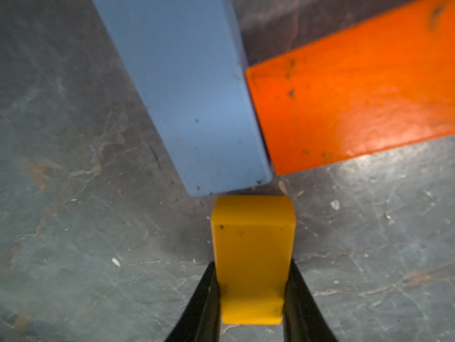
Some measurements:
<question>Looking at the image, is the orange body block at (417, 76) situated on the gripper's left or right?</question>
<answer>right</answer>
<question>Distance, please: fingertips to the light-blue block at (176, 39). Measure in centimetres.</question>
<answer>9.5 centimetres</answer>
<question>Figure out if the end effector must move up or down in its own image frame to point at the orange body block at (417, 76).</question>
<answer>up</answer>
